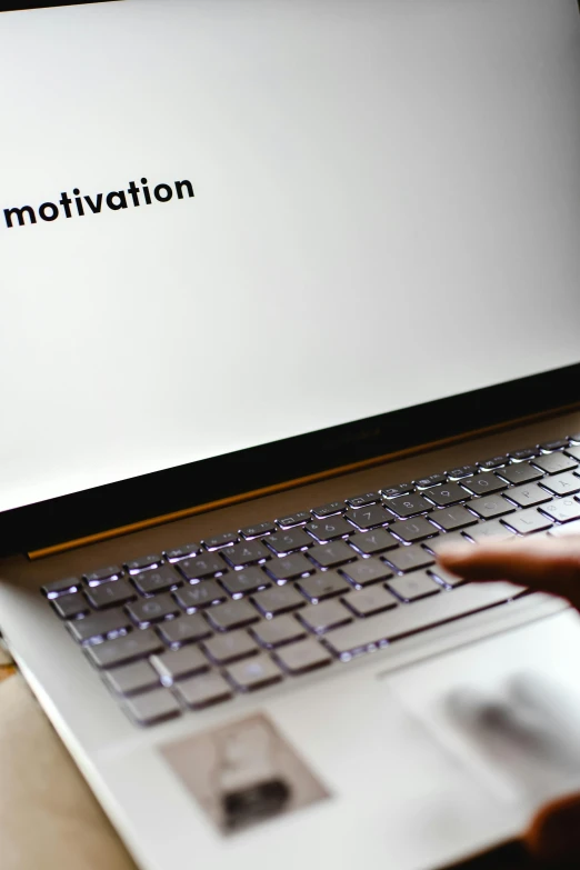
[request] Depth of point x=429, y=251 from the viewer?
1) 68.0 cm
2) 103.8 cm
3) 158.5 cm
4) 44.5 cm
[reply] 1) 68.0 cm
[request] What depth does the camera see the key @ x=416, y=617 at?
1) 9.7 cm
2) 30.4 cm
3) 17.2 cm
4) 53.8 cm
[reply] 4) 53.8 cm
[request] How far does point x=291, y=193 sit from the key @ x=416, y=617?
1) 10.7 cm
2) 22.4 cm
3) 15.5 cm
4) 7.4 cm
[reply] 2) 22.4 cm
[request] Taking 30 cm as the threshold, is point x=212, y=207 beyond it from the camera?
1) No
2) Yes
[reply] 2) Yes
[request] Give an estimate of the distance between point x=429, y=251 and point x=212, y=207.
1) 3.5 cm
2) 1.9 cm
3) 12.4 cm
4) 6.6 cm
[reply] 3) 12.4 cm
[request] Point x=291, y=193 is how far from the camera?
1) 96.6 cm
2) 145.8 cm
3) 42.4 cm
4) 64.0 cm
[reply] 4) 64.0 cm
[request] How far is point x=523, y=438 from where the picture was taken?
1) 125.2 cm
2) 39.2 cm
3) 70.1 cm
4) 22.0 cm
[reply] 3) 70.1 cm
